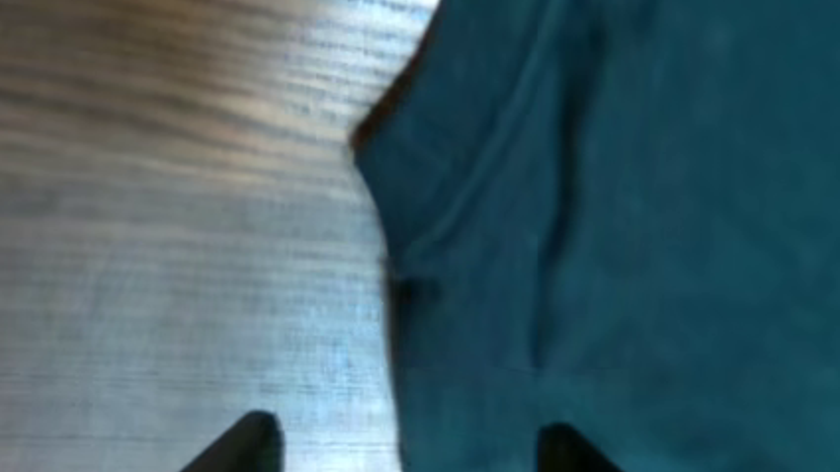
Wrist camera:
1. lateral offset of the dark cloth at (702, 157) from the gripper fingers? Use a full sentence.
Relative to the jaws, the side-to-side position of the dark cloth at (702, 157) is 6.6 centimeters right.
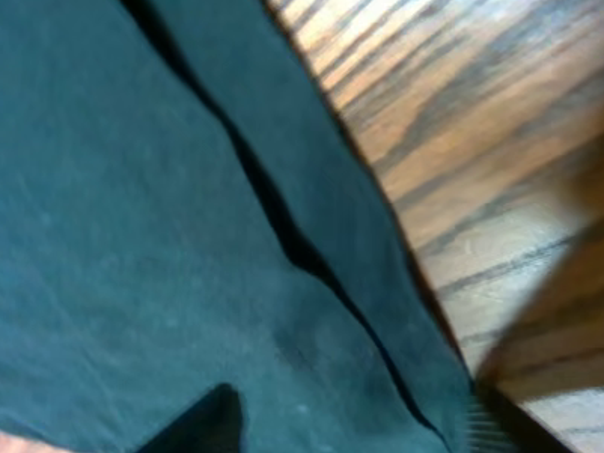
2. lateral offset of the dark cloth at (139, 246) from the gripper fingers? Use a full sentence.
Relative to the jaws, the side-to-side position of the dark cloth at (139, 246) is 4.9 centimeters left.
